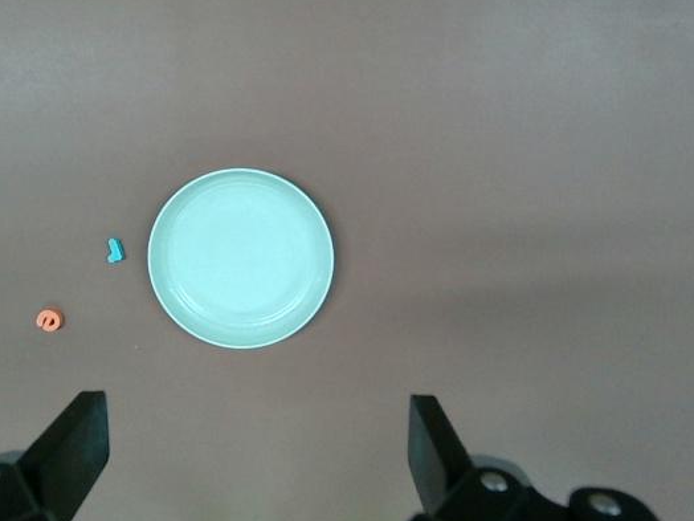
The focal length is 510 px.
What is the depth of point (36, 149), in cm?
55.4
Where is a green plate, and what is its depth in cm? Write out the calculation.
Position in the image: (243, 257)
Edge pixels: (147, 258), (334, 258)
Size in the image = 334 − 147 = 187 px
Real size ≈ 20.0 cm
Depth = focal length × real size / size in the image = 510 × 20.0 / 187 = 54.5 cm
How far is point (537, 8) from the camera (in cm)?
53.0
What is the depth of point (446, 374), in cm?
59.9
